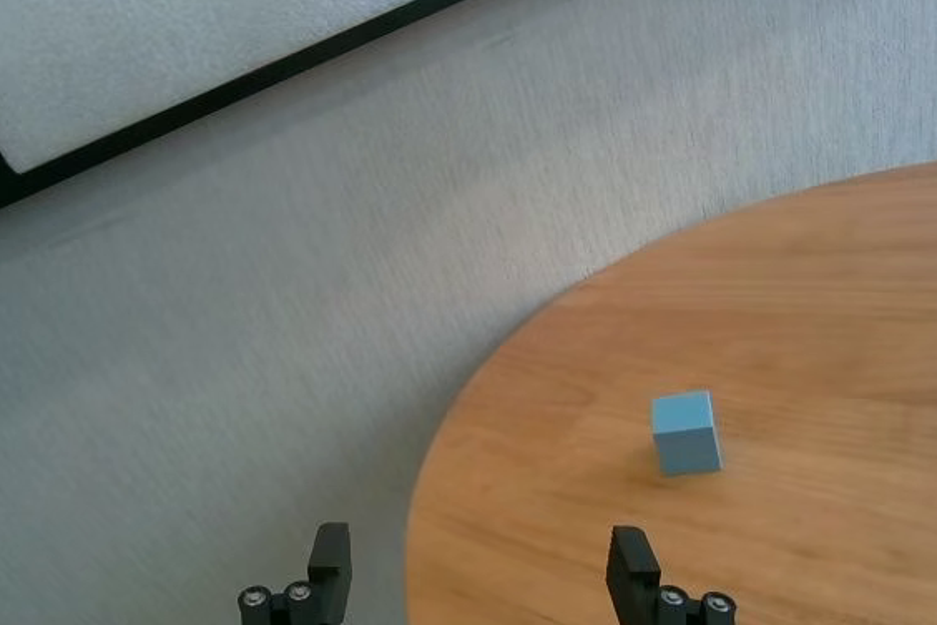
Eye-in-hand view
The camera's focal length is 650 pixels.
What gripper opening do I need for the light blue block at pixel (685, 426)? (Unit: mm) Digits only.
29
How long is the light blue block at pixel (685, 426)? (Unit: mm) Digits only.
42
